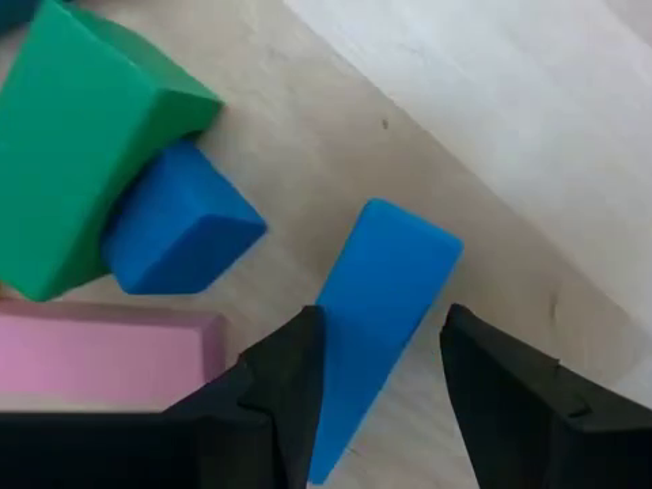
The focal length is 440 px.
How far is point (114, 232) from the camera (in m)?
0.10
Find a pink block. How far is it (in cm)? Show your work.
Pixel: (83, 352)
Edge pixels: (82, 399), (88, 304)
Span in the image = √((88 − 82)² + (399 − 304)²) = 95 px
Real span ≈ 2.6 cm
Distance = focal length × real span ÷ span in the image = 440 × 2.6 ÷ 95 = 12.0 cm
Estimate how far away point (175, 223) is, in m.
0.10
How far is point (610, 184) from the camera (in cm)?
10.5
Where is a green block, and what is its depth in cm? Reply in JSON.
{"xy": [98, 101], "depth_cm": 8.5}
